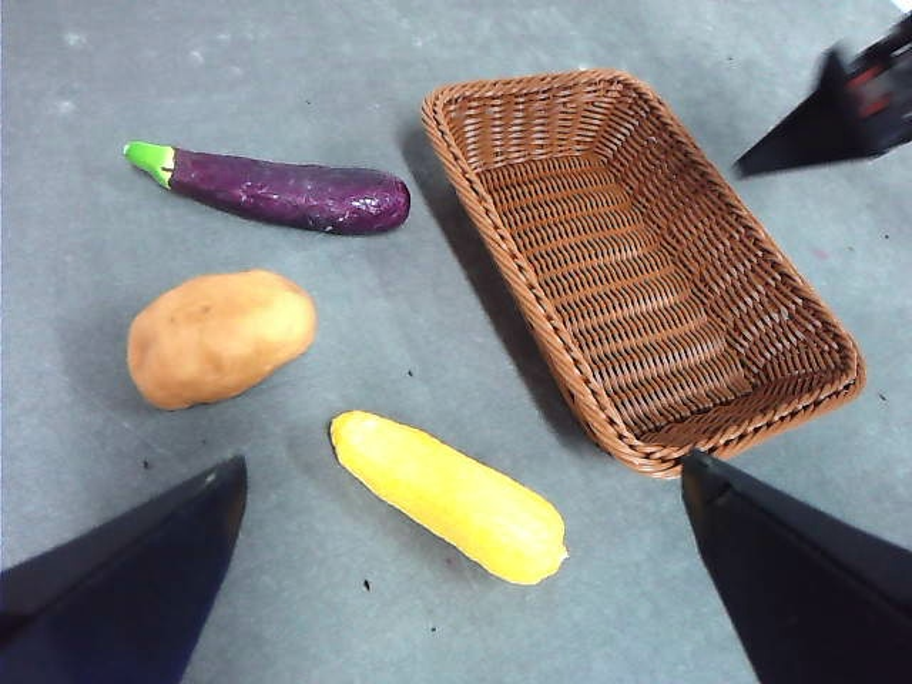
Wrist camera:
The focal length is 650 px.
[request] If the gripper moved sideways into the eggplant, which side of the gripper, left or right, would lead into the contact, as the camera sees it?
[reply] Left.
[request] Which side of the gripper, right or left, faces toward the potato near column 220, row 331 in the camera image?
[reply] Left.
[request] Which side of the image, right or left, is farther from the eggplant?
[reply] Right.
[request] From the wrist camera's view, if the gripper slides right, is it moving toward or away from the potato?
[reply] Away from.
[request] Would it be wrong to say the part of the basket near column 679, row 328 is in the left half of the picture?
[reply] Yes.
[request] Could the gripper sweep through the whole right half of the photo and hit the part of the basket near column 679, row 328?
[reply] Yes.
